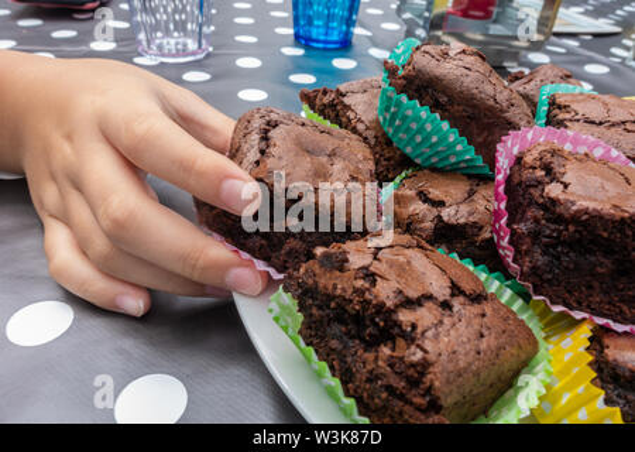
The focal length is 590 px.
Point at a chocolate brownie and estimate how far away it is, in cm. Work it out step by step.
Position in the image: (408, 331)
Endpoints: (292, 271), (512, 382)
Size in pixels = sqrt((512 - 292)**2 + (382 - 271)**2) = 246 px
Real size ~ 5.7 cm
Distance = focal length * real size / size in pixels = 590 * 5.7 / 246 = 13.7 cm
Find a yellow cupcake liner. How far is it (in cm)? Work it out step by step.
Position in the image: (570, 373)
Endpoints: (541, 301), (583, 423)
Size in pixels = sqrt((583 - 541)**2 + (423 - 301)**2) = 129 px
Real size ~ 3.2 cm
Distance = focal length * real size / size in pixels = 590 * 3.2 / 129 = 14.6 cm
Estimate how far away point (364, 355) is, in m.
0.134
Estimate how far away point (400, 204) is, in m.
0.179
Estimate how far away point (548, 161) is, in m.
0.164
